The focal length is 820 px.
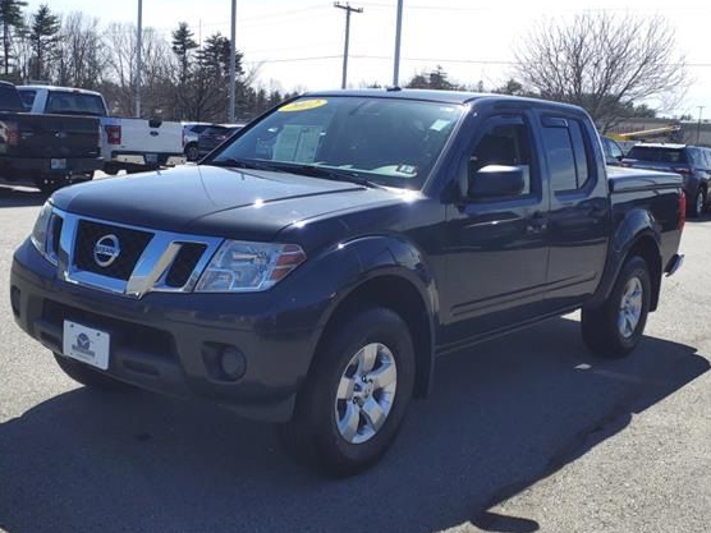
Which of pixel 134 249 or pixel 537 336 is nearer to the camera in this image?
pixel 134 249

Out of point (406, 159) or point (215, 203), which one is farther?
point (406, 159)

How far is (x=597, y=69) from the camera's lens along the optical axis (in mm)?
39754

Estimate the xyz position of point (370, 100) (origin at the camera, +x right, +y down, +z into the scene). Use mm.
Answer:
(90, -1013, 5001)

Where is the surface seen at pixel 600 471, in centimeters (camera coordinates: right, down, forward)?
(124, 103, 418)

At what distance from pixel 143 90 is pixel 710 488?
187 ft

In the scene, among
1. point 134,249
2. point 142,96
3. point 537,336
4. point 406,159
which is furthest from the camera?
point 142,96

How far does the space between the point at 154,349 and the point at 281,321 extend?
1.96ft

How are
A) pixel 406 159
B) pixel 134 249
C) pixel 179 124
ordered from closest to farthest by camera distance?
pixel 134 249
pixel 406 159
pixel 179 124

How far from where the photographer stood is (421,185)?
4230 millimetres

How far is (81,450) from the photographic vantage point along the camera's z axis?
4020mm

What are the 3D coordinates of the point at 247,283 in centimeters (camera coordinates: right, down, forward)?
(-44, 7, 339)

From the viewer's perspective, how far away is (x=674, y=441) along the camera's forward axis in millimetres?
4663

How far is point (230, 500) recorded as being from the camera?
11.9 ft

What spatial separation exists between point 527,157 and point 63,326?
2908 millimetres

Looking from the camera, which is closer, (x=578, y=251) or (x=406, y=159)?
(x=406, y=159)

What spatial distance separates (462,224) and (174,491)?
1961 millimetres

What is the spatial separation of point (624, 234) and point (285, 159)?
2703mm

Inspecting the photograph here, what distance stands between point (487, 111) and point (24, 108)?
13.8m

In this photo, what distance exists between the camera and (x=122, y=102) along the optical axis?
59.2 meters

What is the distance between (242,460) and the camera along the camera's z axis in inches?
159

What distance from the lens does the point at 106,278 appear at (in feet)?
11.8

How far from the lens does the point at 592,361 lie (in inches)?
250
